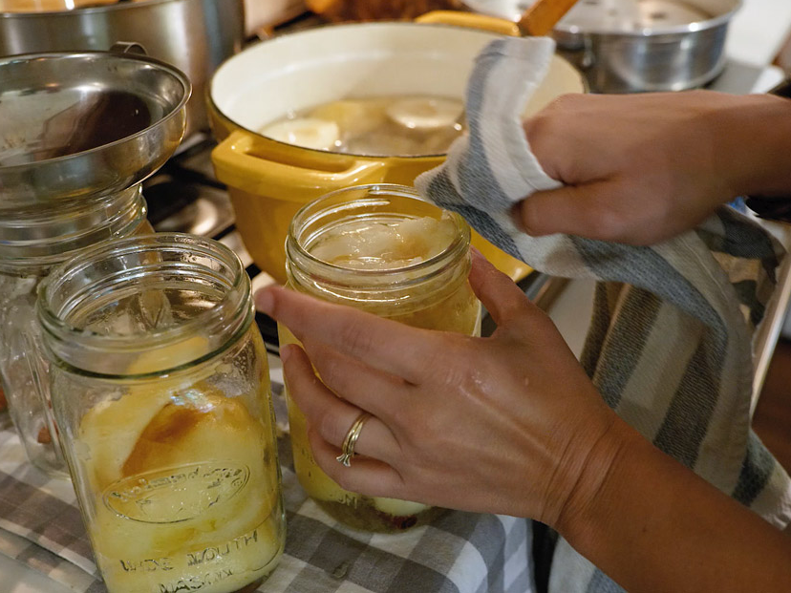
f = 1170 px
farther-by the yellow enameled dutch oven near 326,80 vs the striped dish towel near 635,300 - 21.4 centimetres.
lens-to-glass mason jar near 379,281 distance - 55.4 centimetres.
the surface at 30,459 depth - 64.6 centimetres.
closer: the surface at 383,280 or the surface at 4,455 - The surface at 383,280.
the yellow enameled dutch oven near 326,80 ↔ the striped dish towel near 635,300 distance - 33.2 centimetres.
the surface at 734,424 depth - 67.6 centimetres.
